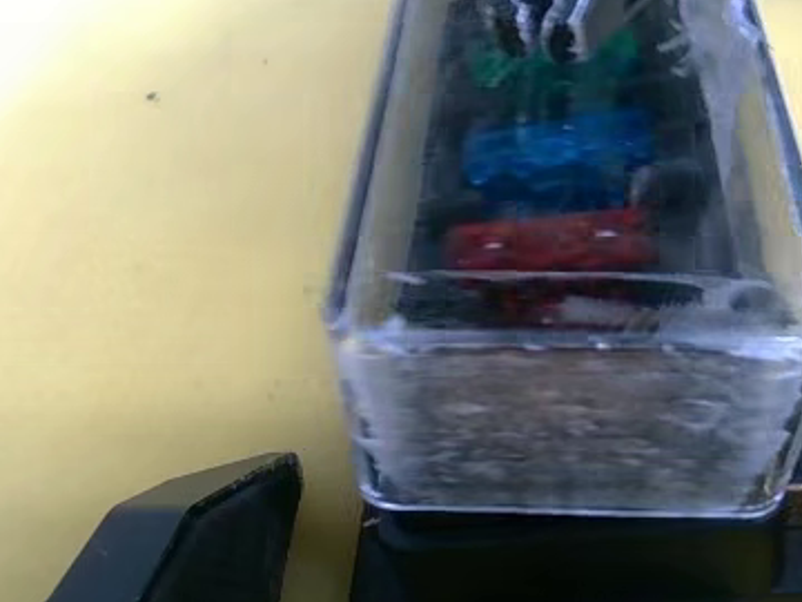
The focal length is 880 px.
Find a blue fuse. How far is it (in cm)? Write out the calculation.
Position in the image: (573, 163)
Edge pixels: (465, 175), (653, 154)
Apparent span = √((653 − 465)² + (175 − 154)²) = 189 px
True span ≈ 2.0 cm
Depth = focal length × true span / apparent span = 880 × 2.0 / 189 = 9.3 cm
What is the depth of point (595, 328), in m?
0.069
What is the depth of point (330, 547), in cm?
10.0
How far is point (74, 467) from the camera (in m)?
0.106
